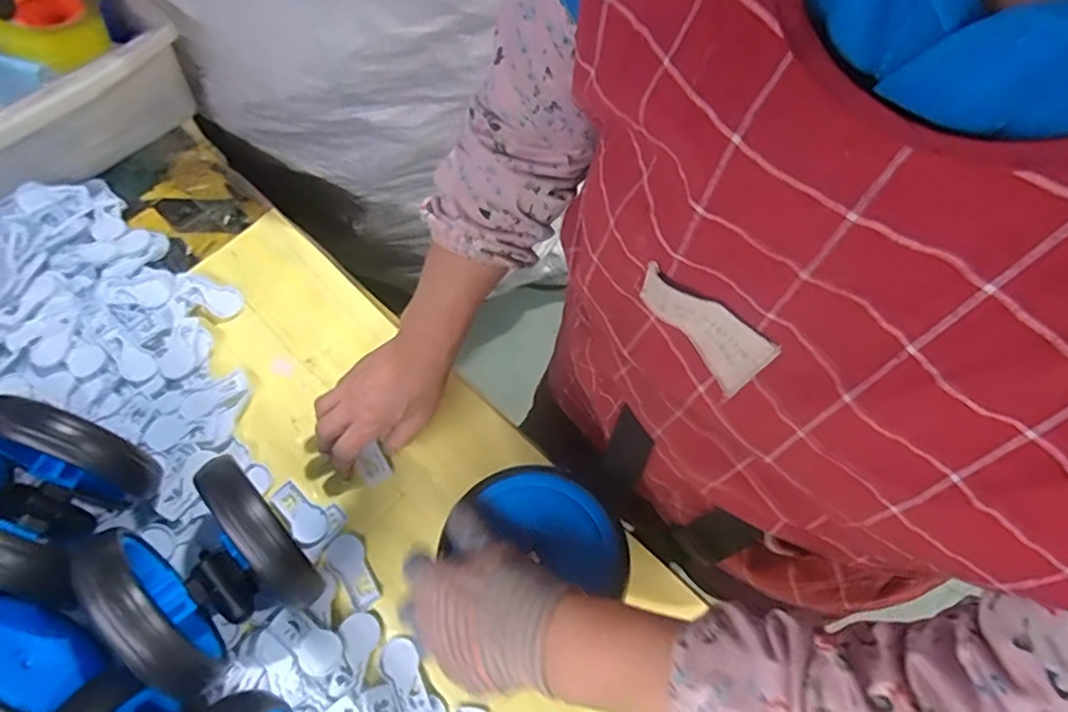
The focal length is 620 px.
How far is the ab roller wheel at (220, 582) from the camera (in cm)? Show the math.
Opposite edges: (105, 645), (274, 510)
Real span ≈ 16.6 cm
Span in pixels = √((274 − 105)² + (645 − 510)²) = 216 px
Depth = focal length × real span ÷ span in pixels = 620 × 16.6 ÷ 216 = 47.6 cm
